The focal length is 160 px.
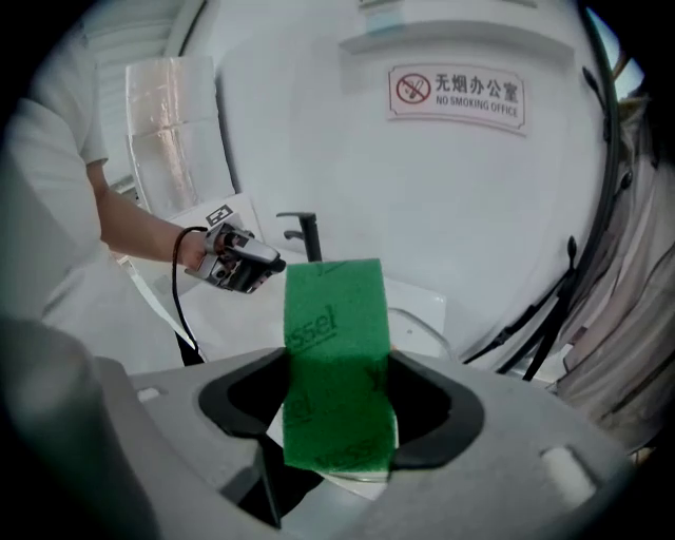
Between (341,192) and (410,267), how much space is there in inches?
10.21

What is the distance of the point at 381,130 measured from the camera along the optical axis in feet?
0.853

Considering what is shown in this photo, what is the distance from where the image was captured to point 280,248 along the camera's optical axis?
64.8 centimetres

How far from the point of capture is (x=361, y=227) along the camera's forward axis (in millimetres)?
405

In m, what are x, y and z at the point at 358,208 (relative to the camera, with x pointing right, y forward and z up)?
(0.049, 0.385, 0.150)

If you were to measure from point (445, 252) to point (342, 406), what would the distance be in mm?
342

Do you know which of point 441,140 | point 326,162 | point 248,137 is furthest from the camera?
point 248,137

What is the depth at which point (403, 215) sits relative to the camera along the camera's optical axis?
32.7 centimetres

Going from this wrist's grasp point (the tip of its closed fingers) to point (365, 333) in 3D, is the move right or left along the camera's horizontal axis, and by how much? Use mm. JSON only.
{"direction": "right", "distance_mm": 25}

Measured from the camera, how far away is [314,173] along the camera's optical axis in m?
0.400

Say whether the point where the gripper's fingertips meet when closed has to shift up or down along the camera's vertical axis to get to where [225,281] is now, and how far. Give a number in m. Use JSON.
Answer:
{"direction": "up", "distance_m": 0.029}

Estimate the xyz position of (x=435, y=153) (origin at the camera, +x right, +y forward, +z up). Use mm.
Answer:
(178, 230, 212)

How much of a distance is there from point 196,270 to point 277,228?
1.356ft

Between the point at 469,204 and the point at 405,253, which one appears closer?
the point at 469,204

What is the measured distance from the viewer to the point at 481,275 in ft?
0.899

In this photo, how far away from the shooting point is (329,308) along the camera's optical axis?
10.6 cm

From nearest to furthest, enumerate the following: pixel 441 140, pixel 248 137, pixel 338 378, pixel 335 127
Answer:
1. pixel 338 378
2. pixel 441 140
3. pixel 335 127
4. pixel 248 137

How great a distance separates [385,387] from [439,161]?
348 mm

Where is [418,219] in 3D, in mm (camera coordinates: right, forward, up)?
(170, 312, 102)

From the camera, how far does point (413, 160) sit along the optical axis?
259 millimetres

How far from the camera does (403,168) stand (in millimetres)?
279

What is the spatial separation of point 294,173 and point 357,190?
0.711 feet

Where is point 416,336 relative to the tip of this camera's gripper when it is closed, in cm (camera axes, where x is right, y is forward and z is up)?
(16.1, 17.8, -8.5)

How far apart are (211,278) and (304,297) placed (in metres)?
0.230

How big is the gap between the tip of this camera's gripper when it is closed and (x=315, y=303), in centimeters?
3.0

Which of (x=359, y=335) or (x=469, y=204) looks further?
(x=469, y=204)

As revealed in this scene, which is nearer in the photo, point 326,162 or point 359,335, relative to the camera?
point 359,335
